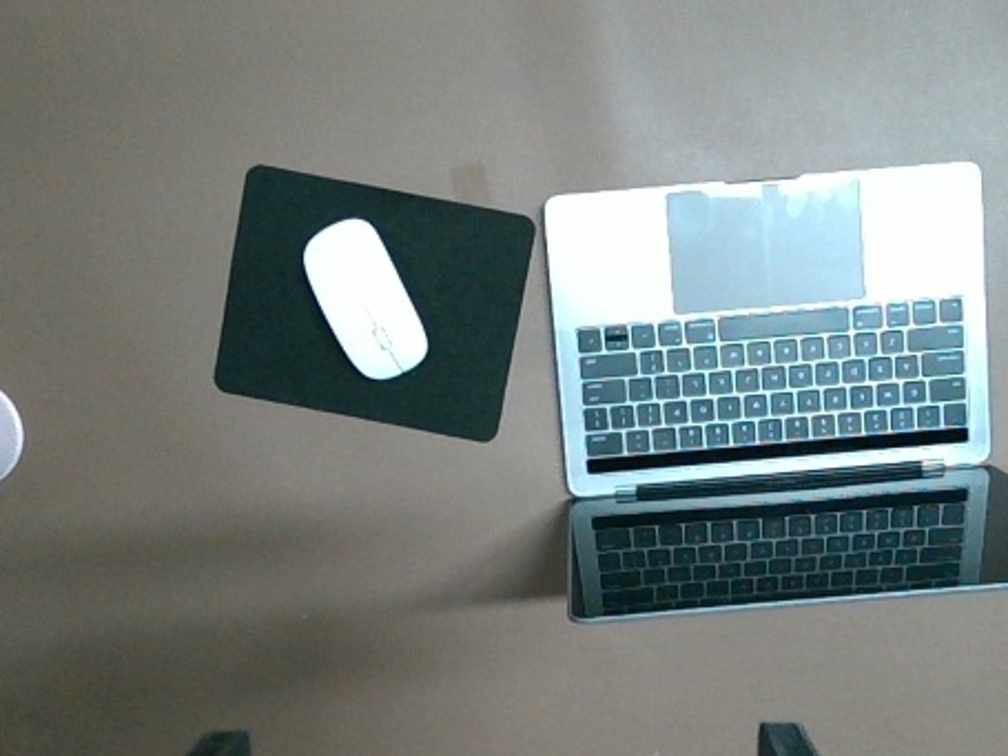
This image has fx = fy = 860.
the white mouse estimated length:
11.1 centimeters
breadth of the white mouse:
5.7 centimeters
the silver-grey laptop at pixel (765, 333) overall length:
29.9 centimeters
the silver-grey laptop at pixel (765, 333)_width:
20.8 centimeters
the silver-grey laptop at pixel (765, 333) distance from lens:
59.7 centimeters
